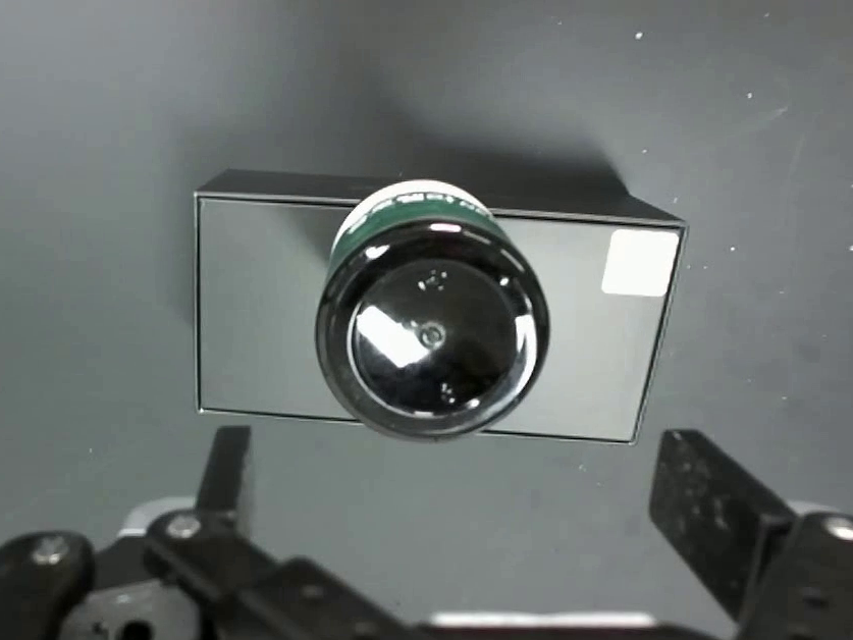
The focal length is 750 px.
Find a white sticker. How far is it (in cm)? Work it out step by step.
Position in the image: (643, 248)
Edges: (634, 294), (645, 229)
Size in the image = sqrt((645 - 634)^2 + (294 - 229)^2) = 66 px
Physical size ≈ 2.6 cm
Distance = focal length * physical size / size in the image = 750 * 2.6 / 66 = 29.5 cm
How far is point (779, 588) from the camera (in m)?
0.094
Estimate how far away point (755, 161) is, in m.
0.356
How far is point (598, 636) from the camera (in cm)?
9.5
